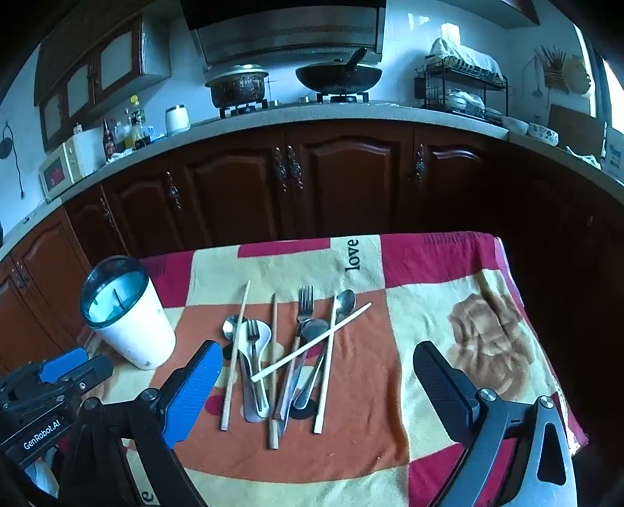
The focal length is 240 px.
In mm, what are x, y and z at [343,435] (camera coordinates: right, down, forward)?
(31, 165, 213)

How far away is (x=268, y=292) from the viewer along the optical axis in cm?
38.6

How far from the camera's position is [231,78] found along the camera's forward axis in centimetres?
60.2

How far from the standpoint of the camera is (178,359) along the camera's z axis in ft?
0.98

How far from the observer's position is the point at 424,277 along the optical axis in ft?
1.21

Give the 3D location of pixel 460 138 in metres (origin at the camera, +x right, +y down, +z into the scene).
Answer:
(0.481, -0.459, 0.590)

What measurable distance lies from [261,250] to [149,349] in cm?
24.4

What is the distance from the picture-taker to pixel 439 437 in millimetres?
190

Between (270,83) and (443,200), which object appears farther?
(270,83)

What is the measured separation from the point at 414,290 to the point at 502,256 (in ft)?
0.73

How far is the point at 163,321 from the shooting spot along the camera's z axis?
0.959 feet

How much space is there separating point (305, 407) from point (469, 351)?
0.740 feet

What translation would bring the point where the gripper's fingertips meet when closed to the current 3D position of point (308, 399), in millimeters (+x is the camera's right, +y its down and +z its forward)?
(-8, 102, 121)

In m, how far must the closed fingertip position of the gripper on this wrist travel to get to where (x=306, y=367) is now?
0.17

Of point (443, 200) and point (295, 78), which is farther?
point (295, 78)

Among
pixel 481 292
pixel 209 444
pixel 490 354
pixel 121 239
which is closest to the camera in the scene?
pixel 209 444

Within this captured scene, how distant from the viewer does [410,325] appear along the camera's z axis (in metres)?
0.32

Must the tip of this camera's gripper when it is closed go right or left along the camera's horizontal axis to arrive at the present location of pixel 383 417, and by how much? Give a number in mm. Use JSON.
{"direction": "right", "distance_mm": 75}

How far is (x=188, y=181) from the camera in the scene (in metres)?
0.70

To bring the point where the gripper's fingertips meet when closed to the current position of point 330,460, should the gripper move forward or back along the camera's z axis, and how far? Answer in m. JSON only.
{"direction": "forward", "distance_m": 0.062}

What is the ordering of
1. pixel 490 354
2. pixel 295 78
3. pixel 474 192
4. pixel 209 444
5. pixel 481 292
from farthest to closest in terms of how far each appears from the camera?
pixel 295 78, pixel 474 192, pixel 481 292, pixel 490 354, pixel 209 444

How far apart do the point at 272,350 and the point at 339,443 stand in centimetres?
14.8

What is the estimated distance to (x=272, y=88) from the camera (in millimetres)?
920

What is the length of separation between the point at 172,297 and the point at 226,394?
9.34 inches

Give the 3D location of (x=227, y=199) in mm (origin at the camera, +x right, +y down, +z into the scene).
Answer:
(-295, -263, 752)

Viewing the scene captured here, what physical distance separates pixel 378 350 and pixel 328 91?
0.89 meters

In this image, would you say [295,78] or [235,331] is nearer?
[235,331]
